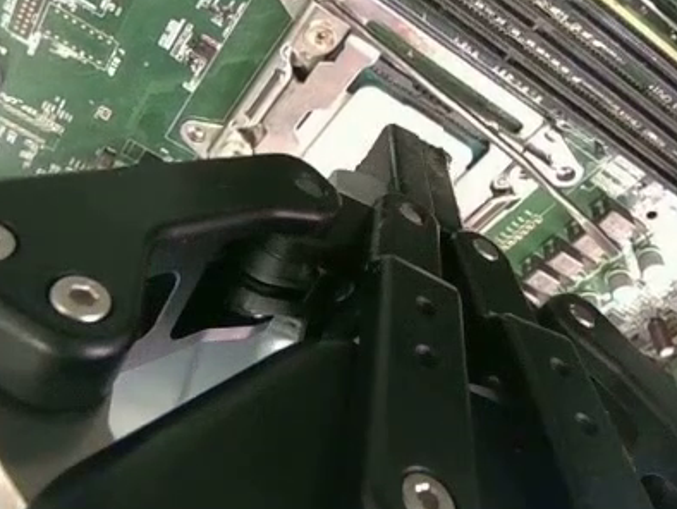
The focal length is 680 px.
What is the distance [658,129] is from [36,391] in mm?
168

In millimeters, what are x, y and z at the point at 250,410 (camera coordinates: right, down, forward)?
(-9, 16, 74)

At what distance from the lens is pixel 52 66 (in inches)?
7.63

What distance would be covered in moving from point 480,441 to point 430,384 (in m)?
0.013

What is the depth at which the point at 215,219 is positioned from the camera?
0.307ft

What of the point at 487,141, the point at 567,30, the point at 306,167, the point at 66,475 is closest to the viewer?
the point at 66,475

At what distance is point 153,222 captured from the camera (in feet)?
0.285

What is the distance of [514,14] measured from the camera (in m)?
0.164

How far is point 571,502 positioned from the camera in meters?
0.073

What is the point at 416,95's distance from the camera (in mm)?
182

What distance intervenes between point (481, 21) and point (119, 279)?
0.412 feet

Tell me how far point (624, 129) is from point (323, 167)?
0.085 m

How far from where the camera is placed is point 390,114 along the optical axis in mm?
182

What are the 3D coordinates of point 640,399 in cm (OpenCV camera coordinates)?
(4.6, 2.2, 10.3)

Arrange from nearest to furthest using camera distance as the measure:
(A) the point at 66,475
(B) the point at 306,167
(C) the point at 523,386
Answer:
(A) the point at 66,475 → (C) the point at 523,386 → (B) the point at 306,167

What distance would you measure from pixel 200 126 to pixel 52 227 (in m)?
0.128

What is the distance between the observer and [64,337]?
0.221 ft

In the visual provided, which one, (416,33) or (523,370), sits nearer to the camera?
(523,370)

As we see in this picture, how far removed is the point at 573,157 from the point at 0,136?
0.176 m

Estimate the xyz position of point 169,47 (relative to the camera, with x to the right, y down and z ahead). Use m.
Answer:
(-0.047, -0.057, 0.185)

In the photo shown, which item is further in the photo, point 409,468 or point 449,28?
point 449,28

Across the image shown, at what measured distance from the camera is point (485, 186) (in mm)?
198

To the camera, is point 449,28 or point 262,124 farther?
point 262,124
